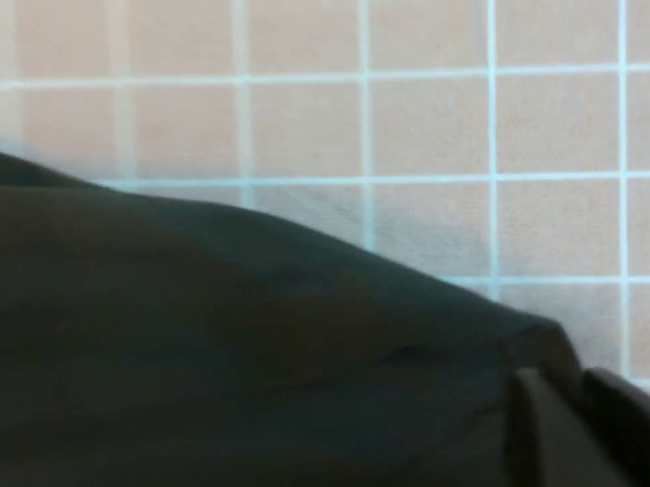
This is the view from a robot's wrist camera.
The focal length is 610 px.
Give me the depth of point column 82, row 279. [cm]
21.2cm

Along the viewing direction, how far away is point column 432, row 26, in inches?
8.7in

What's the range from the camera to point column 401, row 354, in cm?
21.7cm

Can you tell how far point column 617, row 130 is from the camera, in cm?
22.2cm

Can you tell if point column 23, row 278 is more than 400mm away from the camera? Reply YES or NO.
NO

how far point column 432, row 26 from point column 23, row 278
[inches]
6.6in

